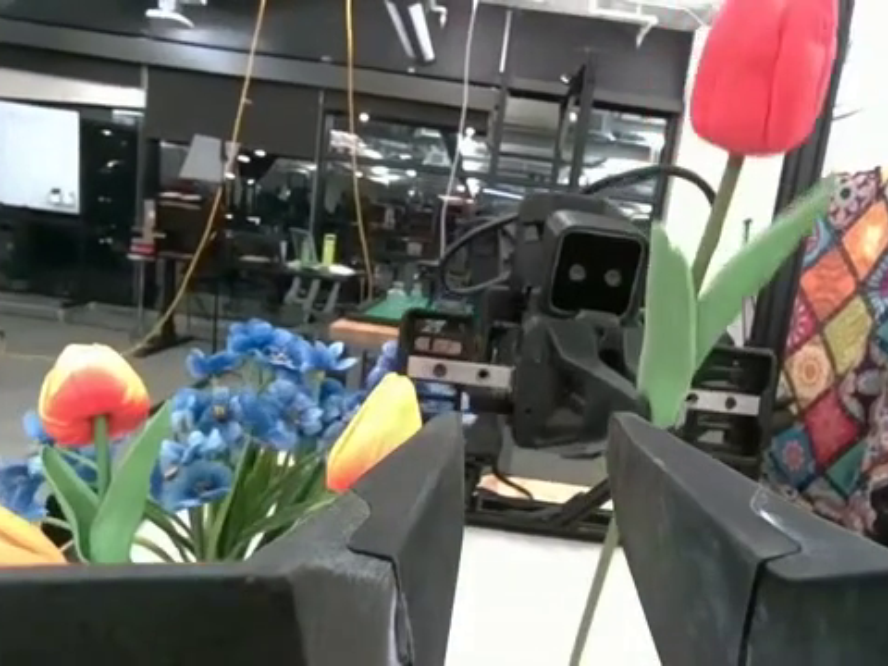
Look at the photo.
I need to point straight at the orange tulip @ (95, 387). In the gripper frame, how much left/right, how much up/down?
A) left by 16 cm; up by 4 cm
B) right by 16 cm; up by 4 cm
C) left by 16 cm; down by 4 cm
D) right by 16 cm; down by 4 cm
C
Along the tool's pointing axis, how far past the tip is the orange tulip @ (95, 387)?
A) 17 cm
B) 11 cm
B
